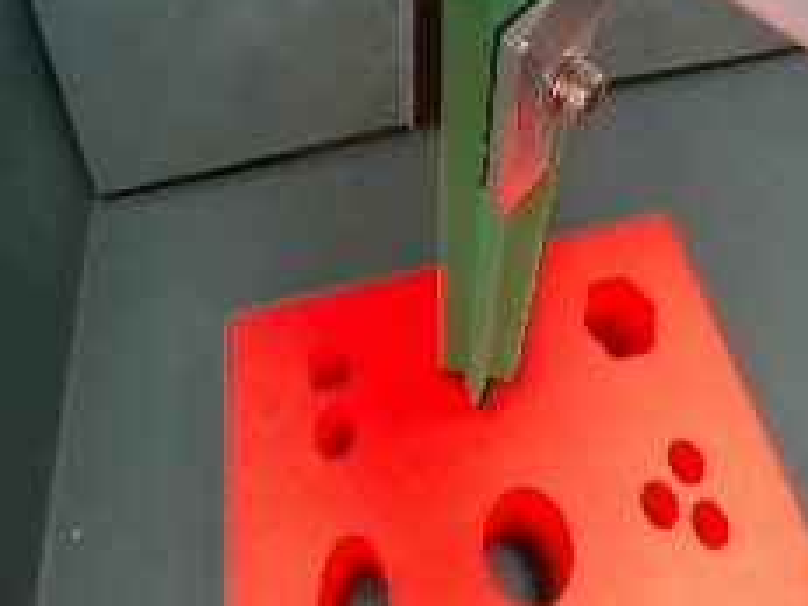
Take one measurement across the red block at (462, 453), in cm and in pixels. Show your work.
Real size ~ 23.0 cm
Edge pixels: (229, 453), (771, 453)
Size in pixels = 771 - 229 = 542 px
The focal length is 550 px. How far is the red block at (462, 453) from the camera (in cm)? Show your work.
Distance = focal length * real size / size in pixels = 550 * 23.0 / 542 = 23.3 cm
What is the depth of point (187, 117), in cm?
35.5
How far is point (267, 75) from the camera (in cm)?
36.0
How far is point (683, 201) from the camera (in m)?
0.36
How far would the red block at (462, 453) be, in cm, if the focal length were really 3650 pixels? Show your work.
Distance = focal length * real size / size in pixels = 3650 * 23.0 / 542 = 154.9 cm
